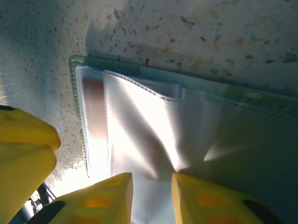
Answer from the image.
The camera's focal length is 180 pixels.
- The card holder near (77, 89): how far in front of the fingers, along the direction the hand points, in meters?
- 0.060 meters
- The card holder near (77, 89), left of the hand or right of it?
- left
